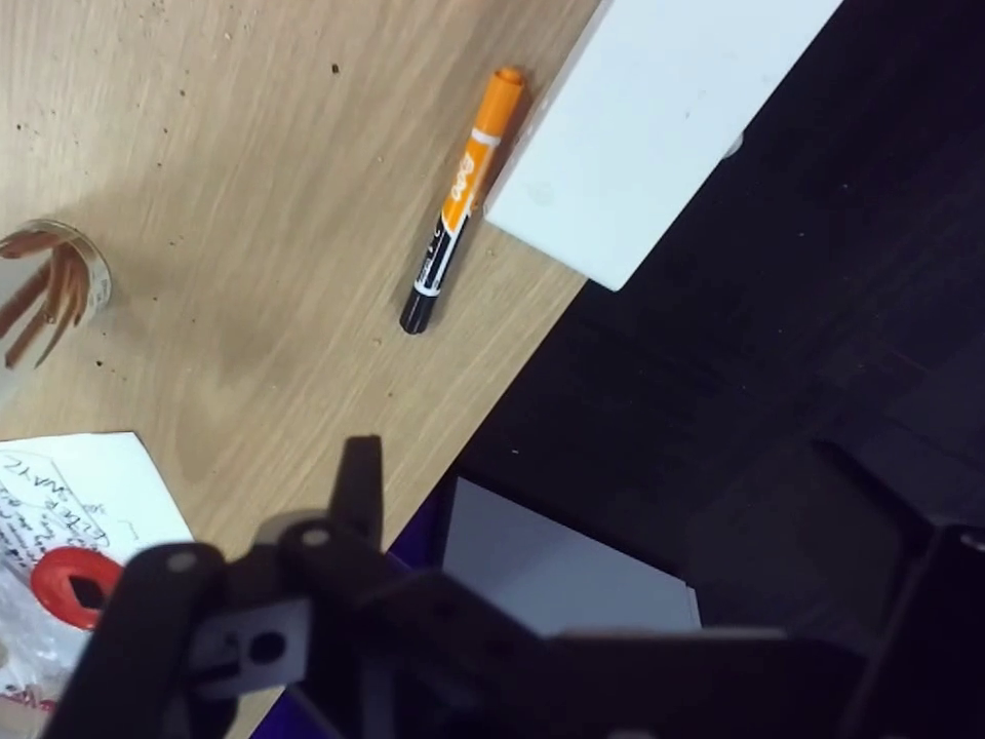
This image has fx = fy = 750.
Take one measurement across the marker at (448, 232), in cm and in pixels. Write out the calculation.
Physical span ≈ 15.8 cm
Endpoints: (409, 333), (513, 68)
Apparent span = √((513 - 409)² + (333 - 68)²) = 285 px
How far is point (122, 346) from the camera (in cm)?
51.4
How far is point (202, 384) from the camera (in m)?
0.521
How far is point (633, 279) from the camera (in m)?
1.261
